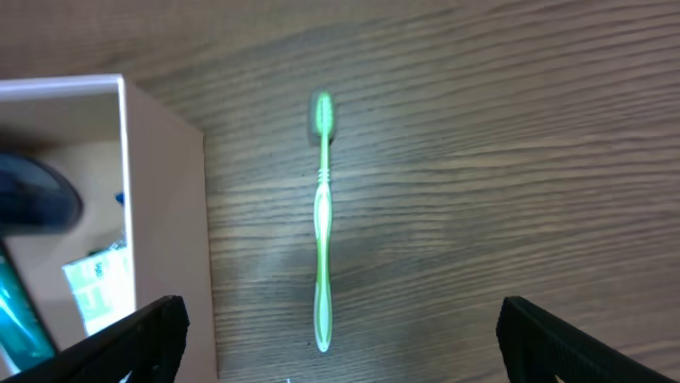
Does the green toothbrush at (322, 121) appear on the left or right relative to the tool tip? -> left
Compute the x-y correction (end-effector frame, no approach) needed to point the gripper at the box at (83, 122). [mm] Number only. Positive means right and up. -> [-159, +21]
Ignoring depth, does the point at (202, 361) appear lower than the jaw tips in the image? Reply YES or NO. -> YES
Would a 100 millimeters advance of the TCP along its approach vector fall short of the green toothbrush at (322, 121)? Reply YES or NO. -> YES
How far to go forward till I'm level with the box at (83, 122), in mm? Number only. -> 139
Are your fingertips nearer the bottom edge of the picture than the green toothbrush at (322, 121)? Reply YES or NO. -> YES
